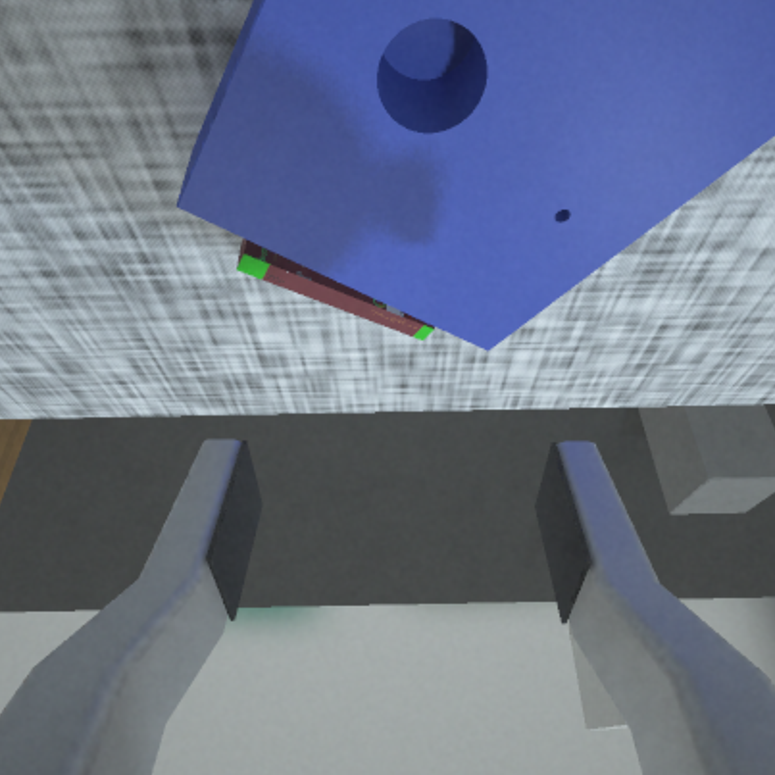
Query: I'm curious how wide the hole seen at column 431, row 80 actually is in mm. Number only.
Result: 28
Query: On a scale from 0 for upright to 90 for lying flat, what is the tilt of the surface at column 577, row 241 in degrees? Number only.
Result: 90
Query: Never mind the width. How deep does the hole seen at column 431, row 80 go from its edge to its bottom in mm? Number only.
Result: 27
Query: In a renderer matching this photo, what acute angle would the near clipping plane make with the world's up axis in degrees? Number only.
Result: 34
